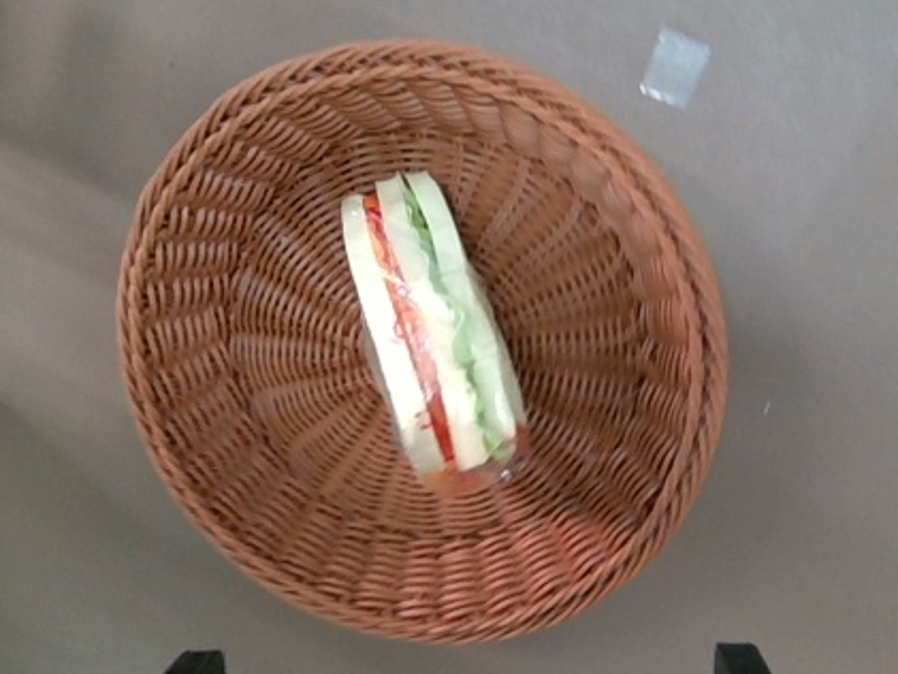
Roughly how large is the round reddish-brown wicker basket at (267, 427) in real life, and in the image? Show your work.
Physical size ~ 28.8 cm
Edges: (122, 341), (726, 341)
Size in pixels = 726 - 122 = 604 px
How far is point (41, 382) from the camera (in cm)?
48.2
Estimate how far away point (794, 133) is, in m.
0.40
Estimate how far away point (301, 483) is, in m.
0.46
